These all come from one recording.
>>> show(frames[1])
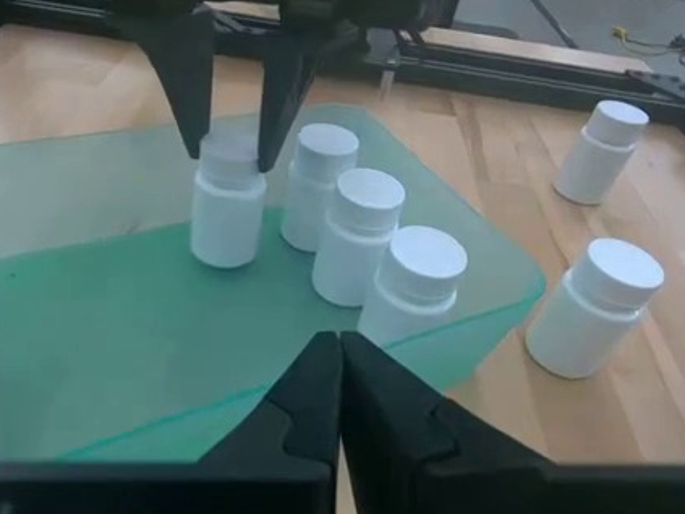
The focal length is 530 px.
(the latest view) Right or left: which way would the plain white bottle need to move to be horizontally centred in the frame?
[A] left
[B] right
A
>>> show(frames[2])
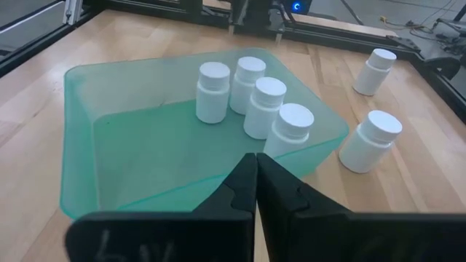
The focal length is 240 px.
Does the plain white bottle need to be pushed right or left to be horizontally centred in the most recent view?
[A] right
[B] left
B
